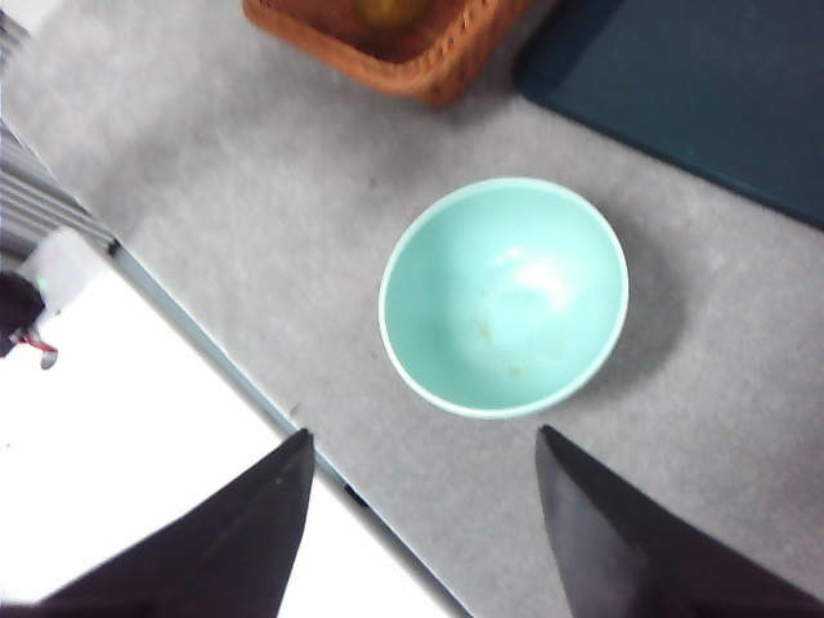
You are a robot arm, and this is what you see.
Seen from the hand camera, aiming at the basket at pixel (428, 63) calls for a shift up.
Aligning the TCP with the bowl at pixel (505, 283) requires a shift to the right.
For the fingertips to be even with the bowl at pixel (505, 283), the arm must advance 8.4in.
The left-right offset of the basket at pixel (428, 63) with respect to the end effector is 0.1in to the right.
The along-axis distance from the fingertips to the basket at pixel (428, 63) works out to 9.8in.
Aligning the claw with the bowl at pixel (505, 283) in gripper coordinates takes 1.9in to the right and 1.4in down.
